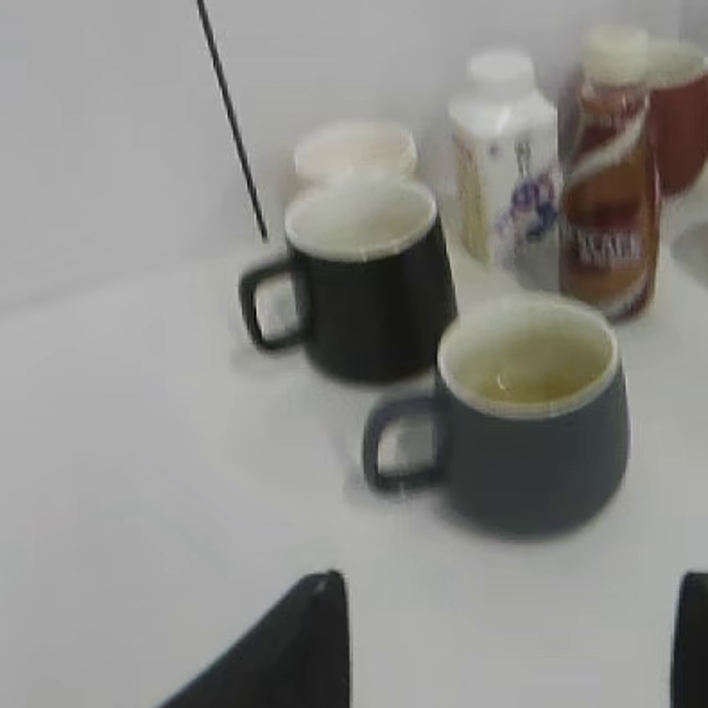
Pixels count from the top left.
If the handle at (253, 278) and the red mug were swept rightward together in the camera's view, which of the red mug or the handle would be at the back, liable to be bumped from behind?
the handle
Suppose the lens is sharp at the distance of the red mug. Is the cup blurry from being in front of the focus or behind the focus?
in front of the focus
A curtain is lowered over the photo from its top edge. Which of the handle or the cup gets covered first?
the handle
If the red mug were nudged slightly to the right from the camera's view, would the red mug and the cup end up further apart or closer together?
further apart
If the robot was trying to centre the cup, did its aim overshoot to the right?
no
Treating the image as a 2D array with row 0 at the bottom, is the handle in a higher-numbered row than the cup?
yes
